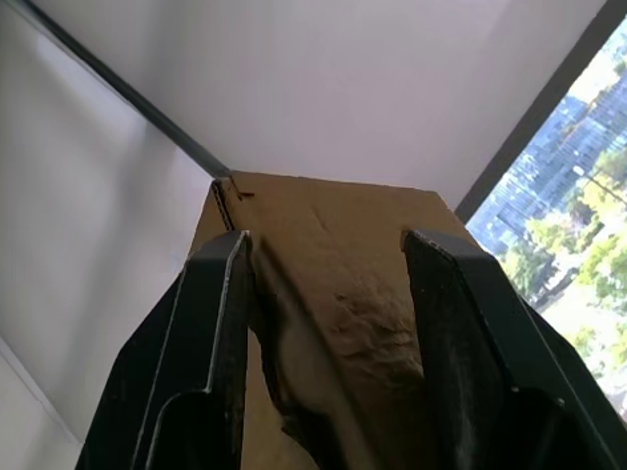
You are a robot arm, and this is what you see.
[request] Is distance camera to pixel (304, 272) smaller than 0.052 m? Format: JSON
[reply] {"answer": false}
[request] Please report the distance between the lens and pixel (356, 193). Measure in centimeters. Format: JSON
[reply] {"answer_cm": 12.8}
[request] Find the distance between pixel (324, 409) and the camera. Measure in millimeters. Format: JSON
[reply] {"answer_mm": 89}
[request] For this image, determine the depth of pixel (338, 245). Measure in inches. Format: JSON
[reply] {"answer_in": 4.3}
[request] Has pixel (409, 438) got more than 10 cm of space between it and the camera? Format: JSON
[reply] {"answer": false}
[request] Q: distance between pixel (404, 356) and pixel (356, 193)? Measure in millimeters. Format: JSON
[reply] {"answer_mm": 48}
